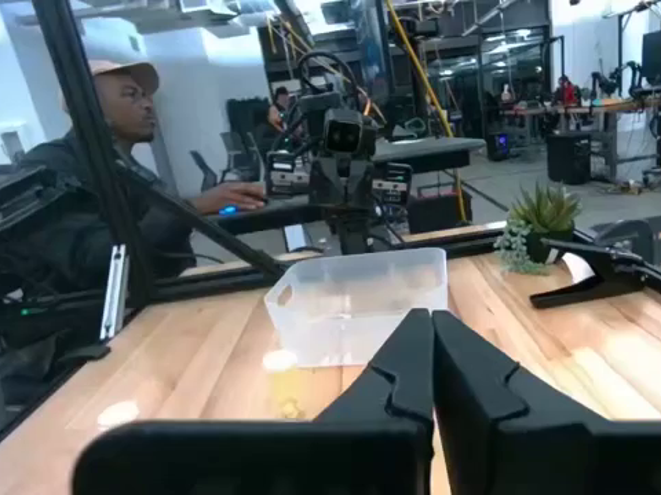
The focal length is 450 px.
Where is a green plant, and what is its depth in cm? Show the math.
Position in the image: (547, 208)
Endpoints: (521, 196), (573, 222)
Size in the image = sqrt((573 - 521)^2 + (222 - 196)^2) = 58 px
True size: about 8.5 cm
Depth = focal length * true size / size in the image = 450 * 8.5 / 58 = 65.9 cm
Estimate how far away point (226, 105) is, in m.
4.366
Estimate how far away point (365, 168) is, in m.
0.558
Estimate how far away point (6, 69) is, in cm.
373.3
